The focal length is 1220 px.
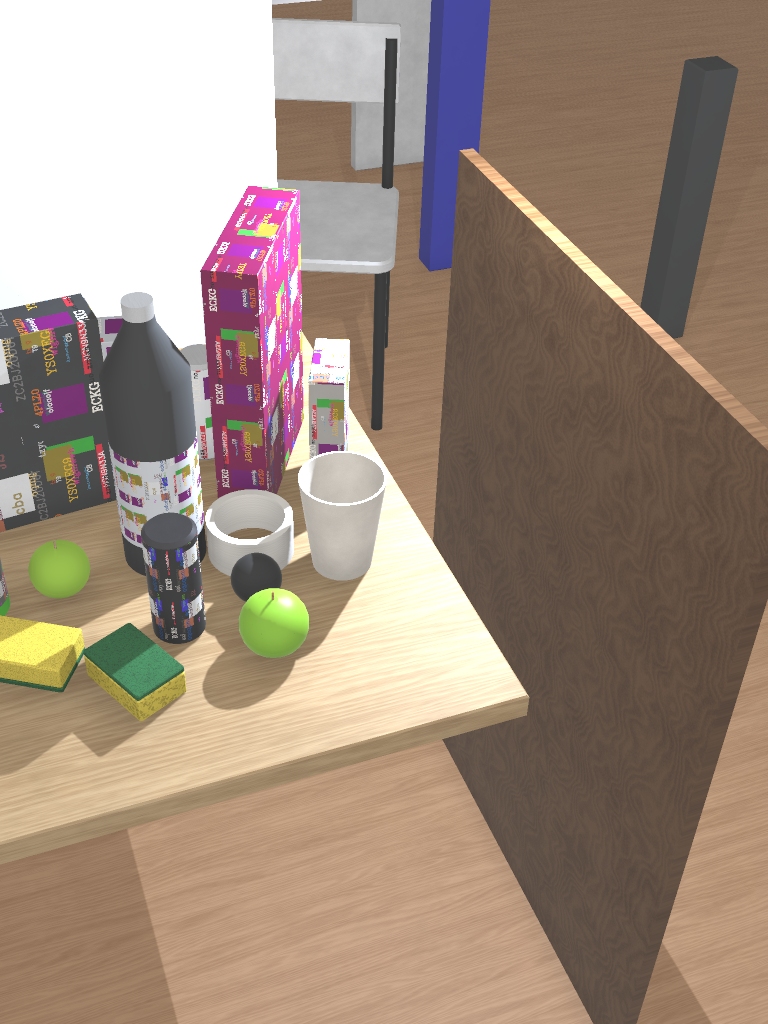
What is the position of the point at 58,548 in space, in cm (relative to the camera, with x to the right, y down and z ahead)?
(-33.3, 3.7, 125.1)

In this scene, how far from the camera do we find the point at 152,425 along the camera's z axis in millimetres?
1179

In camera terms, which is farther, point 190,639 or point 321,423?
point 321,423

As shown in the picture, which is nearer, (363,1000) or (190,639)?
(190,639)

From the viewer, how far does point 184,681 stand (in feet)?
3.83

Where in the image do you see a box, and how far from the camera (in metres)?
(329, 397), 1.305 metres

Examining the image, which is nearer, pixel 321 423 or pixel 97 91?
pixel 321 423

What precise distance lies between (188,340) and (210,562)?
577mm

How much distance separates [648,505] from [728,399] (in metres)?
0.20

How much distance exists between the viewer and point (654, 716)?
4.767ft

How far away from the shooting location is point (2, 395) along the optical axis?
49.45 inches

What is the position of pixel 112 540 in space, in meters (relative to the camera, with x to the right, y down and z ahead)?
(-0.299, 0.031, 1.349)

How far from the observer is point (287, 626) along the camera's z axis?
1180 mm

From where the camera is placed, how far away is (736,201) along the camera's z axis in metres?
4.08

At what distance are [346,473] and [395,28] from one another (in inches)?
71.66

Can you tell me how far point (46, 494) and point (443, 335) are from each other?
2141 mm

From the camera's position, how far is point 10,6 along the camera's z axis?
56.73 inches

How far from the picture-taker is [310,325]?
339.5 cm
